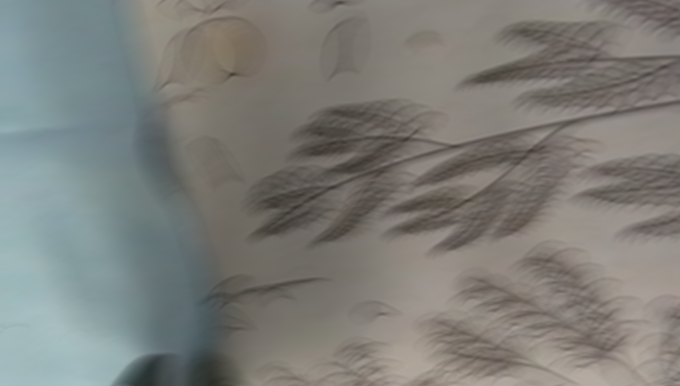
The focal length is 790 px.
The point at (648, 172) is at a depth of 114 millimeters.
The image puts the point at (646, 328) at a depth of 122 millimeters.
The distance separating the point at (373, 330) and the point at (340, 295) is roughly 8 millimeters.
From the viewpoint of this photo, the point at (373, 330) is 134 millimeters away.
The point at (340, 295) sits 133 millimeters from the camera.
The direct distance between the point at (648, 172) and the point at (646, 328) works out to 24 millimeters.
